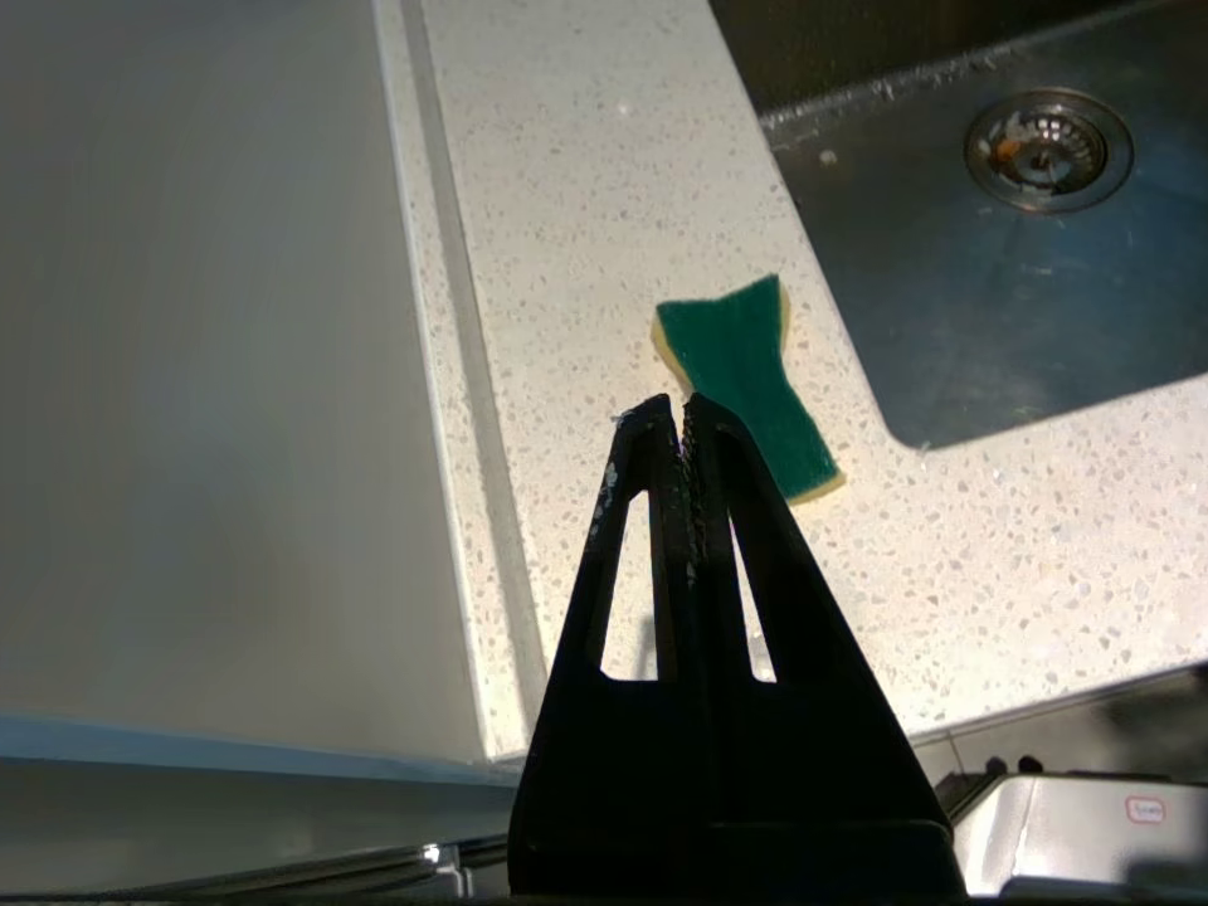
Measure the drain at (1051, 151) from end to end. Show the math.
Physical size ≈ 9.8 cm
Edges: (965, 151), (1131, 151)
Apparent size = 1131 − 965 = 166 px
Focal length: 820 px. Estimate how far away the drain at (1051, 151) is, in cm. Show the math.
Depth = focal length × physical size ÷ apparent size = 820 × 9.8 ÷ 166 = 48.4 cm
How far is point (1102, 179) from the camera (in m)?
0.47
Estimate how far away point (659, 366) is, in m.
0.36
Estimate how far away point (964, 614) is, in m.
0.30
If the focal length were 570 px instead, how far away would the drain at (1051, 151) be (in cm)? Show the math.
Depth = focal length × physical size ÷ apparent size = 570 × 9.8 ÷ 166 = 33.7 cm
